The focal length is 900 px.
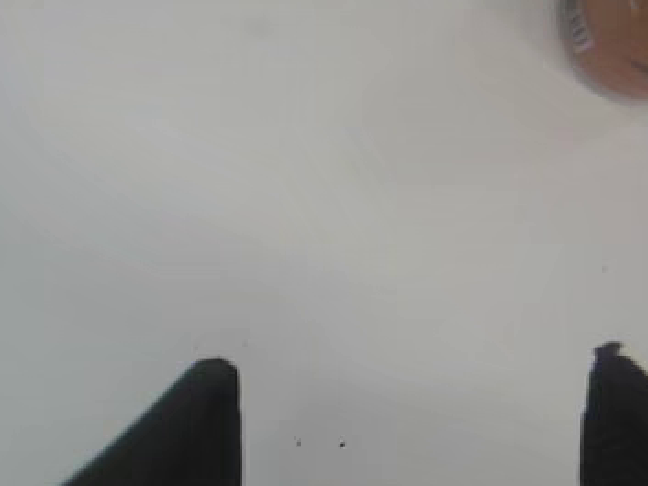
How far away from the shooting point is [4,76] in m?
0.265

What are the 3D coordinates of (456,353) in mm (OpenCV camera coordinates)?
(41, 34, 279)

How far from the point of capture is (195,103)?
27.1 centimetres

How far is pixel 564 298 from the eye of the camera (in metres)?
0.283

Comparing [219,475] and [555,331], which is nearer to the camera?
[219,475]

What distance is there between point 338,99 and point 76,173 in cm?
7.9

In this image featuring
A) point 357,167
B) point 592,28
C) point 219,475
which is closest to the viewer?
point 219,475

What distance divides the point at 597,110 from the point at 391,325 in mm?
96

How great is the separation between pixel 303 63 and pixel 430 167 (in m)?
0.051

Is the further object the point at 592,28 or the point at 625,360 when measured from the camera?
the point at 625,360

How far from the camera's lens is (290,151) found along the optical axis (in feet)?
0.897

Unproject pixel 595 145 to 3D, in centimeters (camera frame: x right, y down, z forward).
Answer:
(8.7, -3.1, 28.4)

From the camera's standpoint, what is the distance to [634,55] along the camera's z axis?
0.791 ft

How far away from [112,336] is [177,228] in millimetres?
36

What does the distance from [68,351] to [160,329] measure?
0.026 m

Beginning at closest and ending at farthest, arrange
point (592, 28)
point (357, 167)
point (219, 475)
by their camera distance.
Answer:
point (219, 475) < point (592, 28) < point (357, 167)

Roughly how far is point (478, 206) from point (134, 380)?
0.115m

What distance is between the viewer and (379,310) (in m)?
0.277

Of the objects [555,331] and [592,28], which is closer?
[592,28]

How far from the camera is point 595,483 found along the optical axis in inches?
4.41

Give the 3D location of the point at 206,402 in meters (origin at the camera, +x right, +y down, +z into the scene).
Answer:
(-0.013, 0.018, 0.105)

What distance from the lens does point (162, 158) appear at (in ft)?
0.885

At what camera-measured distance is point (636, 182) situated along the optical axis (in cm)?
28.5
